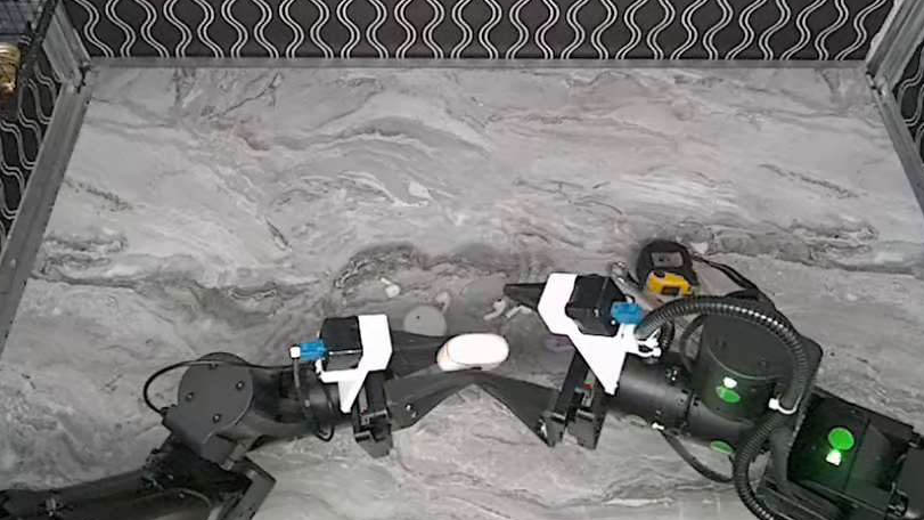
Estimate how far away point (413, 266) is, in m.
1.022
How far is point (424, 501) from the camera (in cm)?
85.1
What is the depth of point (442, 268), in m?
1.020
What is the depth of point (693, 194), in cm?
109.2
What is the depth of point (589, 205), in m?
1.076
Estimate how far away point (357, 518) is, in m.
0.844
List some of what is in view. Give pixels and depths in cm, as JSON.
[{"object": "brass object in basket", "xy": [0, 53], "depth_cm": 83.8}]
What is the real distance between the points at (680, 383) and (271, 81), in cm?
78.5
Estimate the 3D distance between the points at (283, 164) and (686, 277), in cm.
52.4
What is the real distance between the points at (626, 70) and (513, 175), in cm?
26.5
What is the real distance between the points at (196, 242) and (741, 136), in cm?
72.9
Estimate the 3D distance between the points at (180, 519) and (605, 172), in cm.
70.4
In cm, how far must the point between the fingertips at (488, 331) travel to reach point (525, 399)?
7.5
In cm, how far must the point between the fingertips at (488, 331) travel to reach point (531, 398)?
7.7
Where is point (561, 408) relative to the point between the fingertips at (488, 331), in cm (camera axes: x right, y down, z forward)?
4.5, 3.7, -7.7
